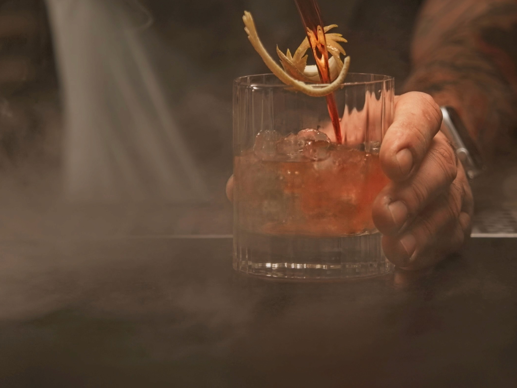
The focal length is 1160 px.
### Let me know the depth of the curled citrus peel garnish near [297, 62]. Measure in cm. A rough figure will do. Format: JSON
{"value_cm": 55}

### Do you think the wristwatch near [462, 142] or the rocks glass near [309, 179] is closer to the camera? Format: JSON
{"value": "rocks glass"}

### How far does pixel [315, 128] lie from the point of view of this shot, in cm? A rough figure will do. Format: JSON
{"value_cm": 55}

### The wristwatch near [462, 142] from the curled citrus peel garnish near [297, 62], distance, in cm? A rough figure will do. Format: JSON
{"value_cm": 16}

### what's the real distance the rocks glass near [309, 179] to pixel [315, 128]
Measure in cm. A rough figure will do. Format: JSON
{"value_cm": 3}

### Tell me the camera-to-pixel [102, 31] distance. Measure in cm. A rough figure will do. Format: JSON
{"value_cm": 97}

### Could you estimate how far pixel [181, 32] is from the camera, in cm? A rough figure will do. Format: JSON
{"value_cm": 96}

